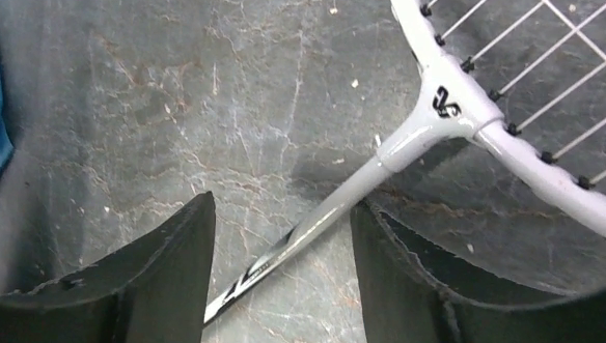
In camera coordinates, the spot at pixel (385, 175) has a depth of 13 centimeters.
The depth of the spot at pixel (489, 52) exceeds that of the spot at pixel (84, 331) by 7 centimeters.
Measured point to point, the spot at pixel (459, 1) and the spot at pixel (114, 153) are 18 centimeters apart.
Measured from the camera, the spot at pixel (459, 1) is 13 centimeters away.
